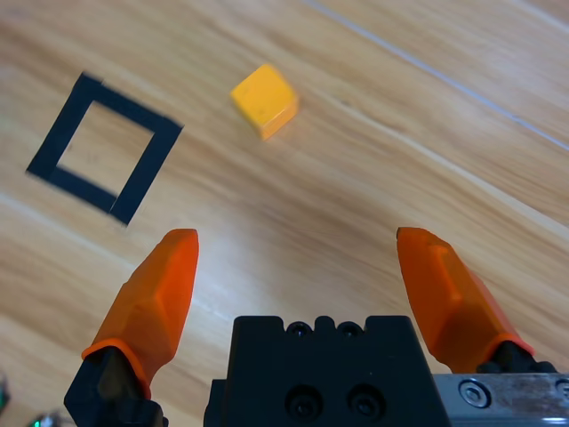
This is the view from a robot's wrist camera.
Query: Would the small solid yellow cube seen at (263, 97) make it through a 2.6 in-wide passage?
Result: Yes.
